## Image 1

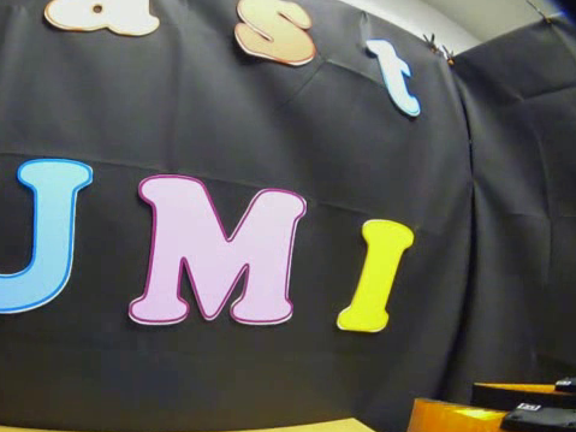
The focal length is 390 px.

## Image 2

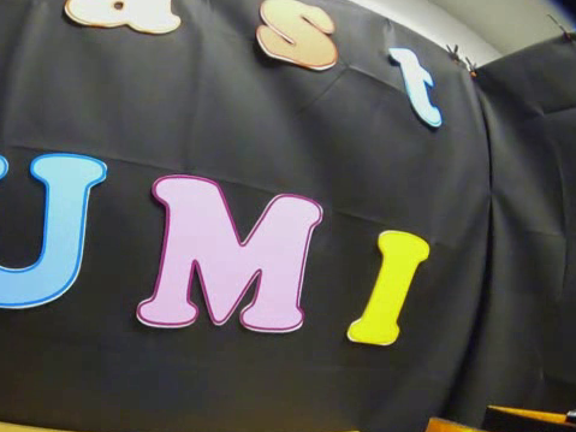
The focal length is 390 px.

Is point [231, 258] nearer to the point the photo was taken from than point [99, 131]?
No
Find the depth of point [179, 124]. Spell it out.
Sixty-eight centimetres
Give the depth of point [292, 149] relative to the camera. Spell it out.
Seventy-seven centimetres
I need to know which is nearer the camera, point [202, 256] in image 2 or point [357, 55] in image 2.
Point [202, 256] in image 2
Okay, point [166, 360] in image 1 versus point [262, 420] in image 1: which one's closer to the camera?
Point [166, 360] in image 1
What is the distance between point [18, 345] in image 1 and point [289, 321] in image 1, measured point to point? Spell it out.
Fifty-six centimetres
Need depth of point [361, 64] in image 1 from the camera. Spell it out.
Ninety-two centimetres
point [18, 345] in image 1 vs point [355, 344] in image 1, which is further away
Point [355, 344] in image 1
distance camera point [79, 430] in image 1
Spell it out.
Sixty-one centimetres
